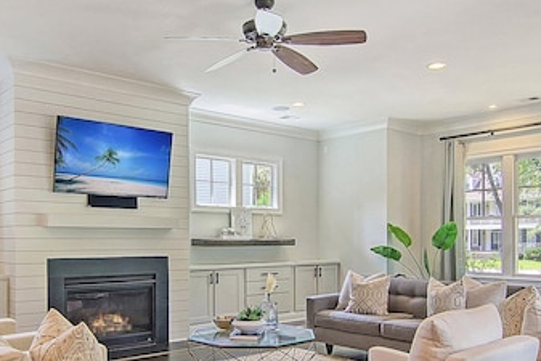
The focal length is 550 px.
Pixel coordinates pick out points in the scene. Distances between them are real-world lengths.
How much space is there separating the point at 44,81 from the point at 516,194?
20.4 feet

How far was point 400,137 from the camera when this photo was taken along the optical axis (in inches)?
333

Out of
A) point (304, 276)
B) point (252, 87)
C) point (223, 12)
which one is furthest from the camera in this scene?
point (304, 276)

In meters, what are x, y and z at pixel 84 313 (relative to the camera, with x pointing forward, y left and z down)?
(5.64, 1.99, 1.42)

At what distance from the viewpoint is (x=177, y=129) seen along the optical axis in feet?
21.7

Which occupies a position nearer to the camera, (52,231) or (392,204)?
(52,231)

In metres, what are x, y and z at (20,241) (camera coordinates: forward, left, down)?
(5.27, 2.47, 0.61)

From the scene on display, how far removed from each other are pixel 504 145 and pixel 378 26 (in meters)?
4.07

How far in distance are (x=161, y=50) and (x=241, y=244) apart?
3.28m

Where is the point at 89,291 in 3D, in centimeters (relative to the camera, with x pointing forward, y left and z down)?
(568, 194, 119)

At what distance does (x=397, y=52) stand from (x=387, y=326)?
8.46 ft

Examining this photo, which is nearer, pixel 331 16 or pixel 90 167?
pixel 331 16

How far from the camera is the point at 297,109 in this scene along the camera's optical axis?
25.0ft

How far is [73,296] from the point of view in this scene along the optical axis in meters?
5.57

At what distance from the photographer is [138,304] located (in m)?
6.08

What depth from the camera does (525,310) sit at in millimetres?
3156

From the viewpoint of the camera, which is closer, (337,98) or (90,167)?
(90,167)

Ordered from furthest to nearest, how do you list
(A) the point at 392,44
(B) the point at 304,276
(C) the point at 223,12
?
(B) the point at 304,276
(A) the point at 392,44
(C) the point at 223,12

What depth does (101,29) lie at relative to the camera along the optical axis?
15.3 feet

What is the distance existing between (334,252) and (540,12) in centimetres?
511

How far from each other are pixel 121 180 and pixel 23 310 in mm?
1693

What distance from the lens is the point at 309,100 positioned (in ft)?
23.3

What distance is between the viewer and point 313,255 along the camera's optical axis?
354 inches
